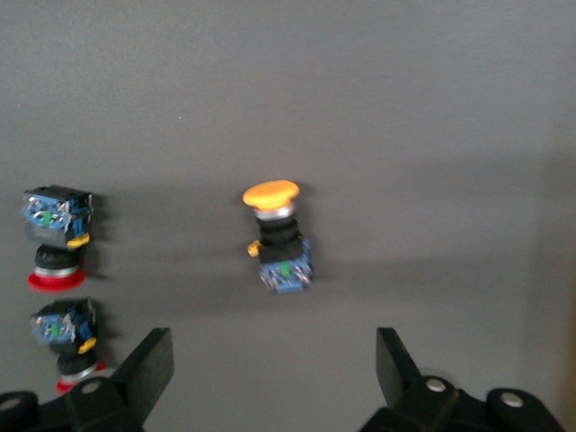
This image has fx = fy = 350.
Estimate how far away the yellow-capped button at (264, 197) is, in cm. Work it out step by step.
Real size: about 3.8 cm
Opposite edges: (244, 202), (298, 189)
Size in the image = sqrt((298 - 244)^2 + (202 - 189)^2) = 56 px
Distance from the camera = focal length * real size / size in the image = 350 * 3.8 / 56 = 23.8 cm
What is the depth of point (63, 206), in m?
0.254
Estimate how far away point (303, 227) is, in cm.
27.1
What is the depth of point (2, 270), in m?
0.301
